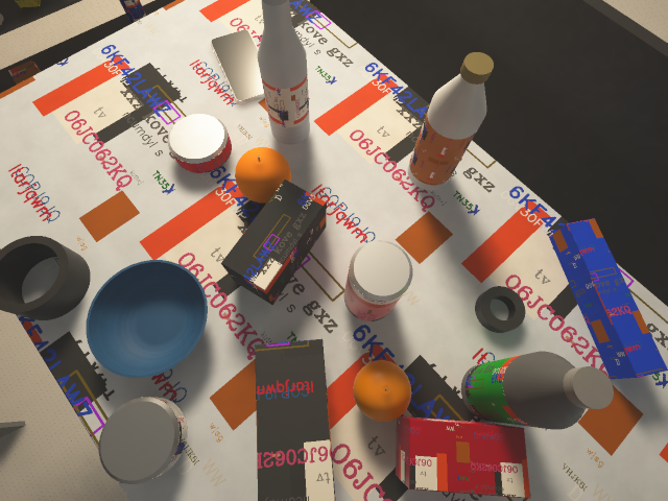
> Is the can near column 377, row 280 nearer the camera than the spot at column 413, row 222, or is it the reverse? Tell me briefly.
Going with the can near column 377, row 280.
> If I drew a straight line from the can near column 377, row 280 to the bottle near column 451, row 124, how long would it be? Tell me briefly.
Around 19.9 cm.
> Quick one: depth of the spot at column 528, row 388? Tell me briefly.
Roughly 33.4 cm from the viewpoint.
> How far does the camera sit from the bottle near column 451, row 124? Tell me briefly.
Roughly 44.3 cm.
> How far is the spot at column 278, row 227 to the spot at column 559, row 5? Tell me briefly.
Estimated: 47.3 cm.
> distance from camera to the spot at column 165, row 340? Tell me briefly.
I'd estimate 48.6 cm.
